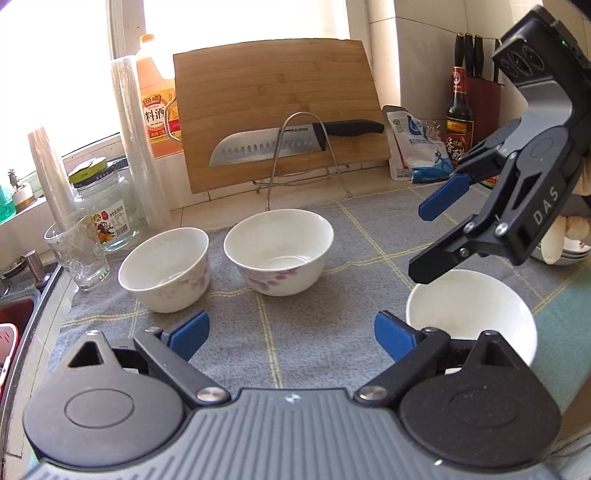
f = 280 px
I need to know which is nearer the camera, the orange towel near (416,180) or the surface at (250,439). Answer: no orange towel visible
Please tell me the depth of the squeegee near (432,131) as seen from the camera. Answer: squeegee not visible
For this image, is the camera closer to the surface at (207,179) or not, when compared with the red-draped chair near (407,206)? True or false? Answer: not in this picture
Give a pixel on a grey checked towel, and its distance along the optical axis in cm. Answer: (314,324), 24.8 centimetres
